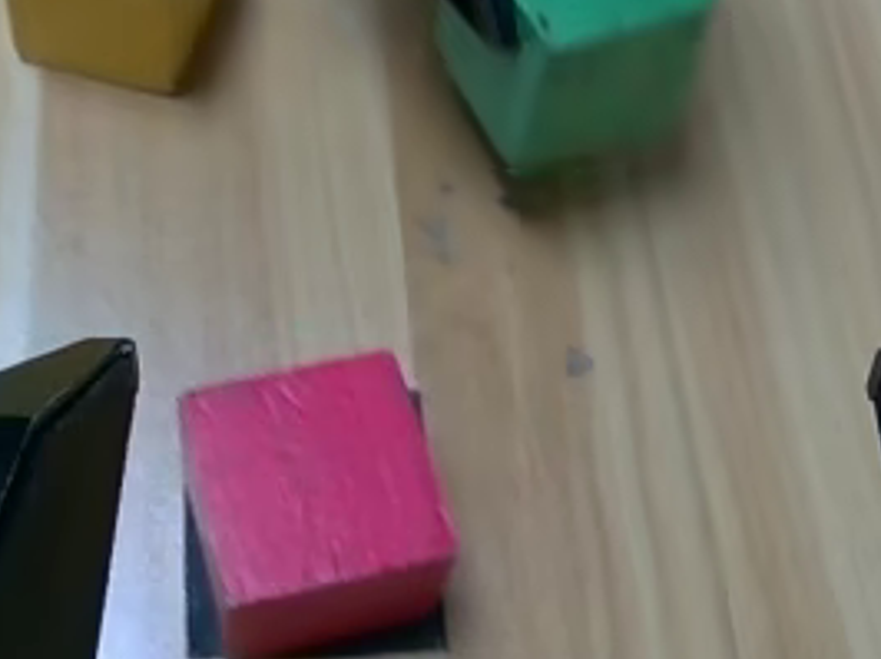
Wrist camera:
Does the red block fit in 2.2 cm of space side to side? No.
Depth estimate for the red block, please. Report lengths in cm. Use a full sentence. From the look of it, the red block is 22.4 cm from the camera.
